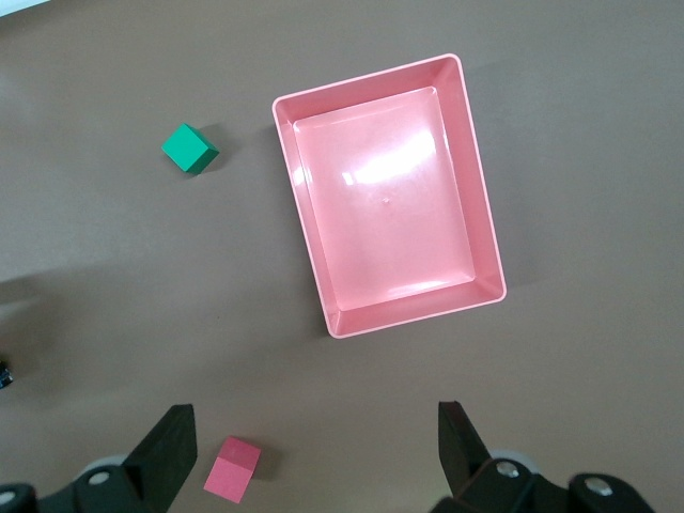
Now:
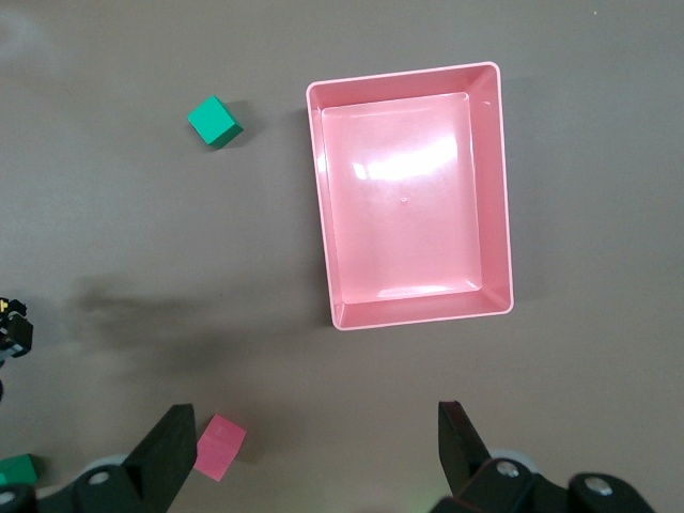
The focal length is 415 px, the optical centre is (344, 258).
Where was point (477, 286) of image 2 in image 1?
[470, 277]
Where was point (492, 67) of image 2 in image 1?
[452, 59]
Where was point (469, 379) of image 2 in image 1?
[475, 371]
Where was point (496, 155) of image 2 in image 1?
[469, 145]
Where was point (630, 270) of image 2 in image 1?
[622, 242]
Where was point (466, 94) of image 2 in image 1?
[433, 88]
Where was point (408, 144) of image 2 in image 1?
[383, 145]
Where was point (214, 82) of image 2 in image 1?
[184, 110]
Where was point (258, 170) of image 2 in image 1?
[238, 190]
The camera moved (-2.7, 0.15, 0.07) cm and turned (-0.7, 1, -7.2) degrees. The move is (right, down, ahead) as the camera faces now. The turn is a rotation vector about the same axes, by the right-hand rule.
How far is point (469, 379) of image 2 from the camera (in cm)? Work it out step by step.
In image 1: (475, 371)
Lens distortion: small
With the camera's turn undone = (475, 371) rotated by (0.7, -1, 7.2) degrees = (452, 380)
Parallax in x = 452 - 469 = -17 px
Pixels from centre = 452 - 344 = 108 px
Depth = (focal length * move right - pixels from centre * move ahead) / parallax = (415 * (-2.7) - 108 * 0.07) / (-17) = (-1120.5 - 7.56) / (-17) = -1128.06 / (-17) = 66.4 cm
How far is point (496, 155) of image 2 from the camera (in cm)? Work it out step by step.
In image 1: (469, 145)
Lens distortion: small
With the camera's turn undone = (469, 145) rotated by (0.7, -1, 7.2) degrees = (475, 156)
Parallax in x = 475 - 496 = -21 px
Pixels from centre = 475 - 344 = 131 px
Depth = (focal length * move right - pixels from centre * move ahead) / parallax = (415 * (-2.7) - 131 * 0.07) / (-21) = (-1120.5 - 9.17) / (-21) = -1129.67 / (-21) = 53.8 cm
